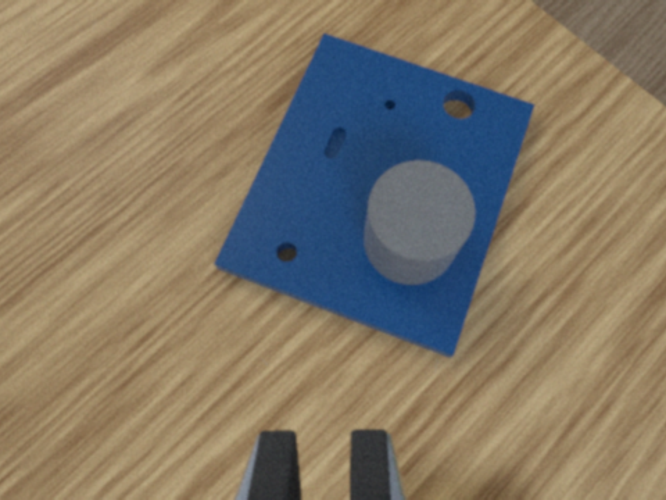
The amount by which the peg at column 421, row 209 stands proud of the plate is 4.0 centimeters.
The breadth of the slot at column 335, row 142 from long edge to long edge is 0.7 centimeters.
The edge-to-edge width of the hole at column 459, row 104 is 1.7 centimeters.
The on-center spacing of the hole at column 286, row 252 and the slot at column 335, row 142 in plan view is 6.4 centimeters.
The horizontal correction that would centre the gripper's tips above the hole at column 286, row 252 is 9.3 centimeters.
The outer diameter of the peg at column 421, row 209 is 4.6 centimeters.
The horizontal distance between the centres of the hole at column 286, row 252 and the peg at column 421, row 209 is 6.0 centimeters.
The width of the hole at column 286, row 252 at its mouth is 1.0 centimeters.
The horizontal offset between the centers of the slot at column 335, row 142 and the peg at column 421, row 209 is 6.4 centimeters.
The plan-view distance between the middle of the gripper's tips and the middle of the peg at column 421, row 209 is 10.4 centimeters.
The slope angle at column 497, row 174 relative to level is 0°.
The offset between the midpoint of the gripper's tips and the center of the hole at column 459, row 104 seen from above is 18.6 centimeters.
